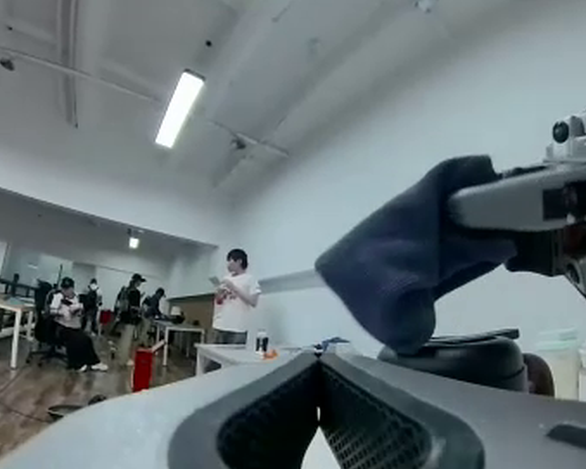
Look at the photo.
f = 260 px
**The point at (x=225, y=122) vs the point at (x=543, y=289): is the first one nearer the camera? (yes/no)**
no

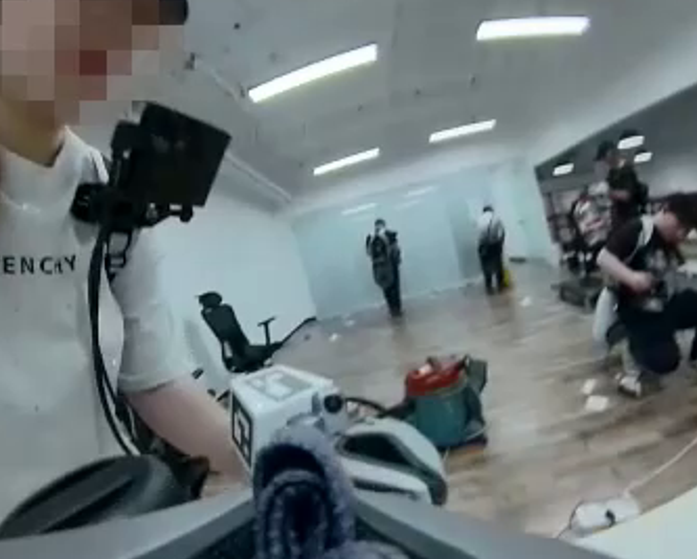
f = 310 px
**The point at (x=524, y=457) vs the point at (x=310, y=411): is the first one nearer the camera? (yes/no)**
no

